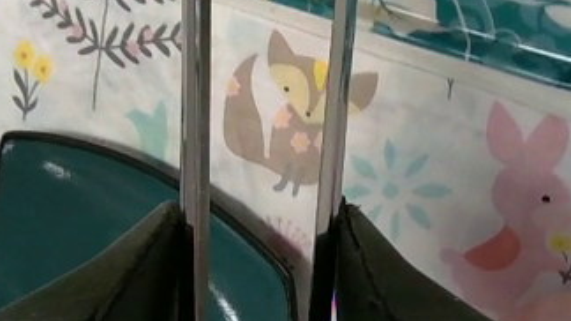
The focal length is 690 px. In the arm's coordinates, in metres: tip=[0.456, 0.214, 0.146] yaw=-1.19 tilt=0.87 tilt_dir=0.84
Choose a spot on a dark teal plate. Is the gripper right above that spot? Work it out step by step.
Dark teal plate: at (67, 194)
Where the gripper would land: (431, 148)
Error right in the picture ≈ -0.166 m
Error up in the picture ≈ -0.032 m
Picture right, in the arm's axes = (cos(yaw), sin(yaw)) = (cos(-1.19), sin(-1.19)) = (0.372, -0.928)
Picture up, in the arm's axes = (-sin(yaw), cos(yaw)) = (0.928, 0.372)
Move = error right × picture right + error up × picture up = -0.166 × (0.372, -0.928) + (-0.032) × (0.928, 0.372) = (-0.091, 0.142) m
New position = tip + move = (0.456, 0.214) + (-0.091, 0.142) = (0.365, 0.356) m
Length of the move = √((-0.091)² + 0.142²) = 0.169 m
Lined up (within 0.02 m)? 0.169 ≥ 0.02, so no
